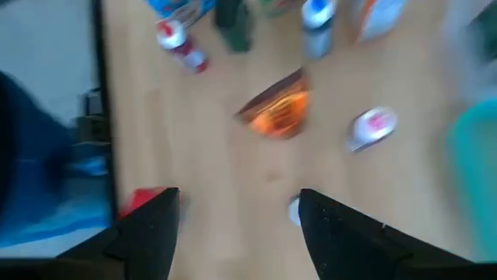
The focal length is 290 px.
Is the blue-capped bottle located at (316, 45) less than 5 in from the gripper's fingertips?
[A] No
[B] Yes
A

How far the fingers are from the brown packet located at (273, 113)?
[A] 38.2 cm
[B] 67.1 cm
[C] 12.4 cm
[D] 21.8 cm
D

